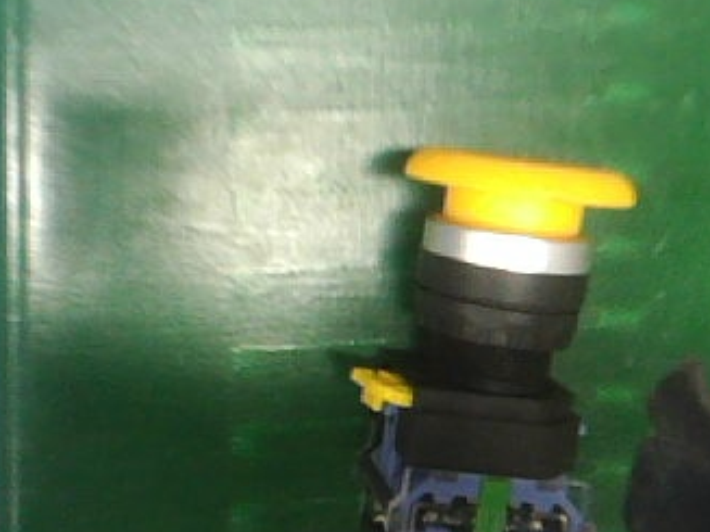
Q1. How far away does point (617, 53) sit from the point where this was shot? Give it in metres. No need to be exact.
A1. 0.21

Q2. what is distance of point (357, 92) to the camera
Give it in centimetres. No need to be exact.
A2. 20

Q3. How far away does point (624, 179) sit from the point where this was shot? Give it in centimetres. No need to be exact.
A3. 19

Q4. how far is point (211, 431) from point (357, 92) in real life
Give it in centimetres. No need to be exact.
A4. 7

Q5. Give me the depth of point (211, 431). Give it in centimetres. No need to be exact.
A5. 20

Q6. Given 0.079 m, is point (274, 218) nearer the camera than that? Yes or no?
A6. no

